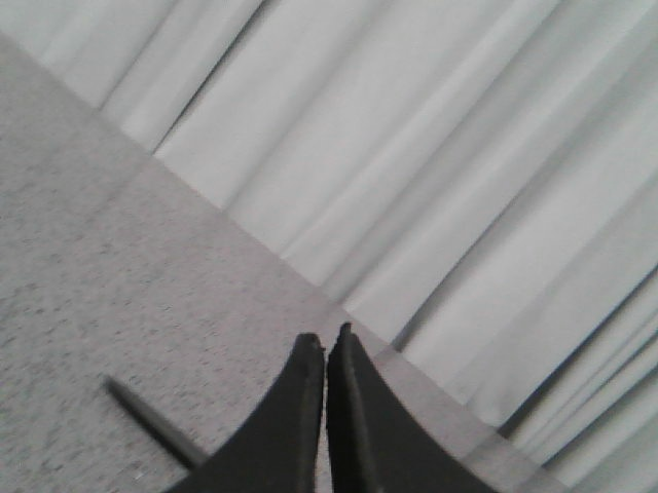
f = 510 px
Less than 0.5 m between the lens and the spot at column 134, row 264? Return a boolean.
True
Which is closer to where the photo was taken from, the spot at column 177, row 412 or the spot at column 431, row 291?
The spot at column 177, row 412.
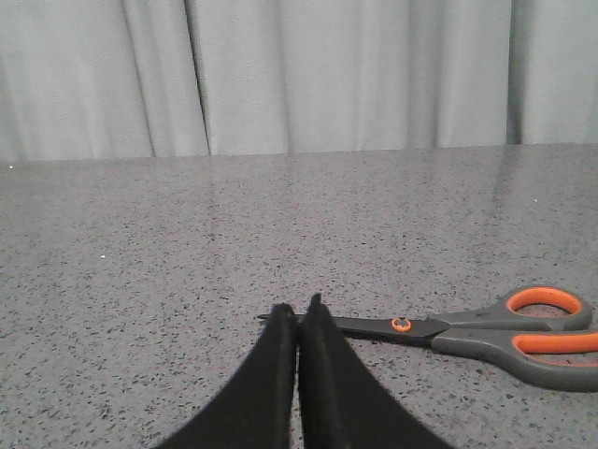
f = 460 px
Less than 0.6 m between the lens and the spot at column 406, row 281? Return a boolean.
True
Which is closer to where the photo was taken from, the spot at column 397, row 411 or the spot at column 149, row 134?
The spot at column 397, row 411.
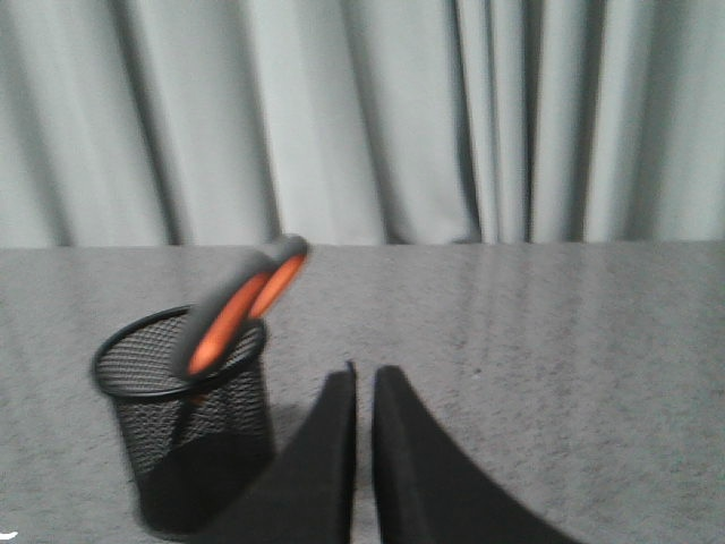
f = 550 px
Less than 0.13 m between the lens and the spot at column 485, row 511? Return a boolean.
True
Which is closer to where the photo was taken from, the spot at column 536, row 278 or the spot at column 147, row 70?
The spot at column 536, row 278.
